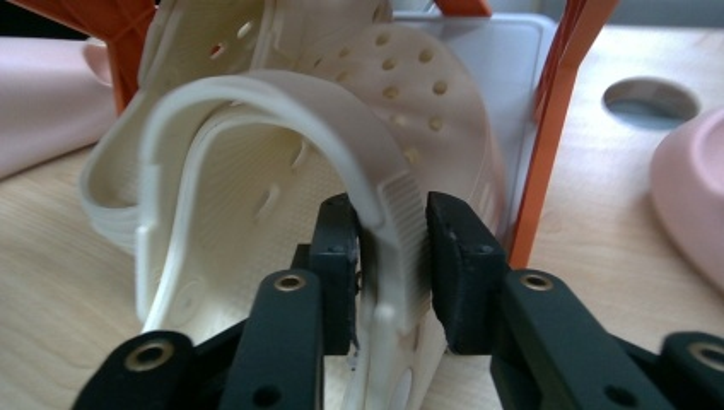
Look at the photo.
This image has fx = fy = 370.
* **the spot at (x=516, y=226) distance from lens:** 15.7 centimetres
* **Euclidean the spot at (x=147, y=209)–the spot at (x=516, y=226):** 14.4 centimetres
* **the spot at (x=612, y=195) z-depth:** 19.5 centimetres
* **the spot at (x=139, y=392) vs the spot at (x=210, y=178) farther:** The spot at (x=210, y=178)
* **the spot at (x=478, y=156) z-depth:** 13.8 centimetres
